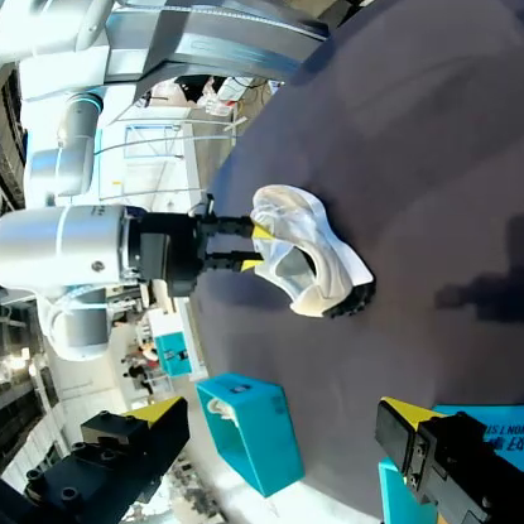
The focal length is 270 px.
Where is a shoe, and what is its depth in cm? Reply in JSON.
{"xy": [316, 250], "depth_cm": 36.0}
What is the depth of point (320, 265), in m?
0.35
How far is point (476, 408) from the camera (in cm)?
25.4
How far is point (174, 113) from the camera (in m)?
2.69
